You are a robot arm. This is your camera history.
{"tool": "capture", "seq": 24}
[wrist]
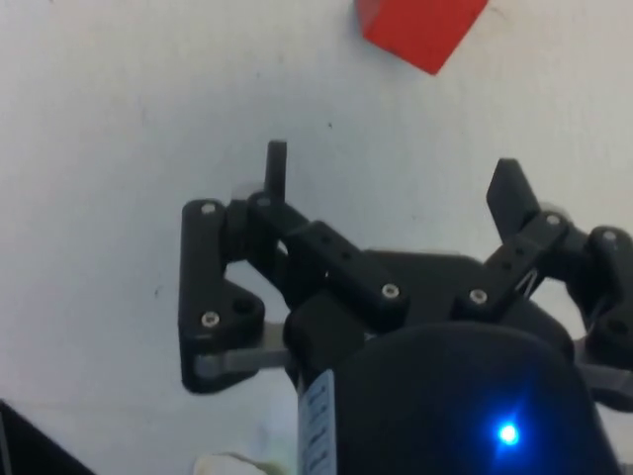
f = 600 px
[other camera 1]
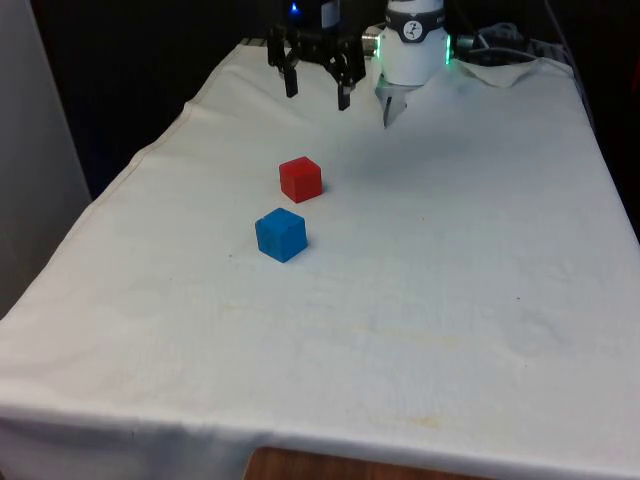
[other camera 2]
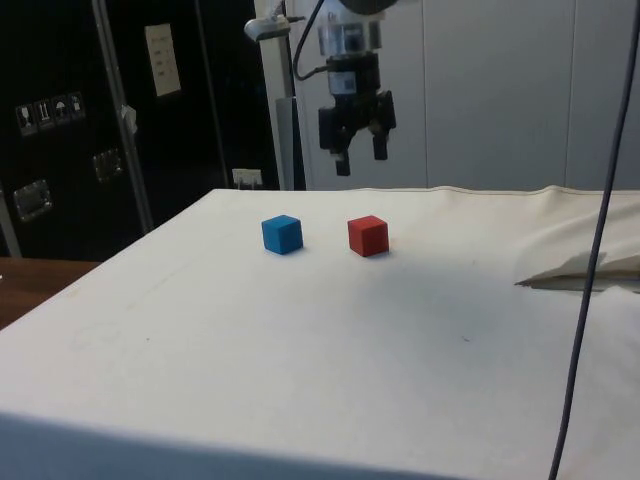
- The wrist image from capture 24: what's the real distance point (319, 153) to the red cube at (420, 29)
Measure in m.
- 0.132 metres
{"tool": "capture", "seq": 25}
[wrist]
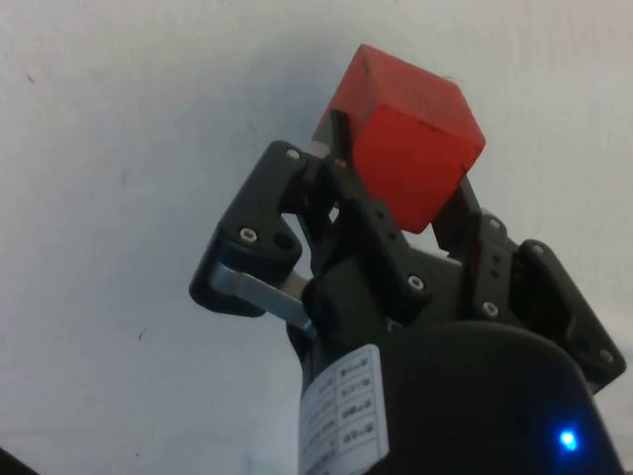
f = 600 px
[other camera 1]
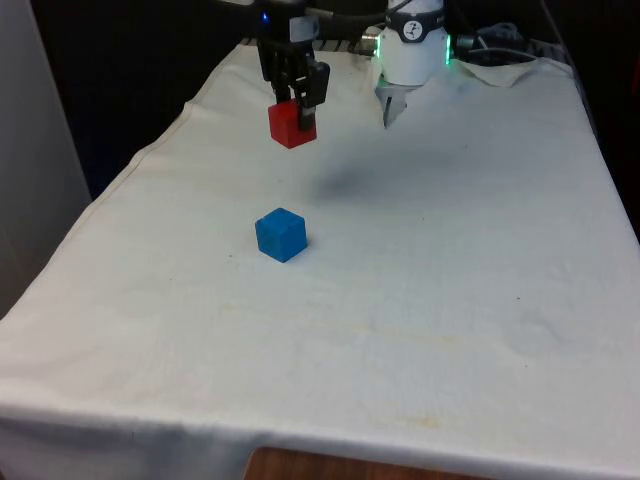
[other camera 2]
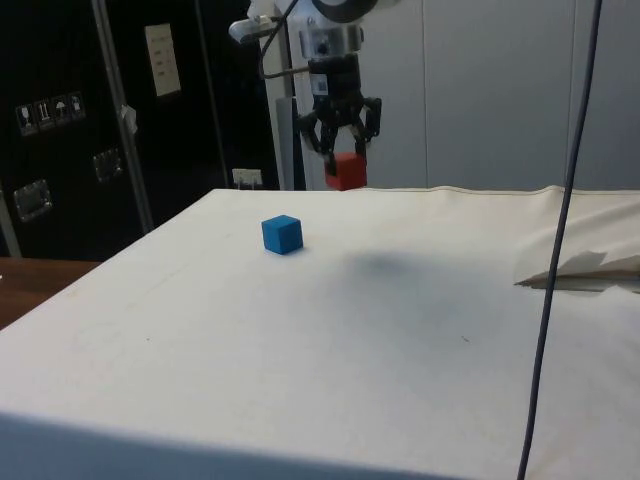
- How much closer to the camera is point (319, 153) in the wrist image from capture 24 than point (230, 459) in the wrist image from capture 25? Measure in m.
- 0.274 metres
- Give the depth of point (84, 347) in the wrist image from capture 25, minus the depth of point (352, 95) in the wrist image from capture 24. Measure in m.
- 0.152 metres
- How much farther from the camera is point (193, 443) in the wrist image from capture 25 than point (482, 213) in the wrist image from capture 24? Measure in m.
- 0.204 metres
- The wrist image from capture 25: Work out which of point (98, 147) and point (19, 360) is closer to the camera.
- point (98, 147)
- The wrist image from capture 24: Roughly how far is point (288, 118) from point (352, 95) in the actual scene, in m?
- 0.045 metres
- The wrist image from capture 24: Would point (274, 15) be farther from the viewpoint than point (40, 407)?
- no
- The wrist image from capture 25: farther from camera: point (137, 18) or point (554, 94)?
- point (554, 94)
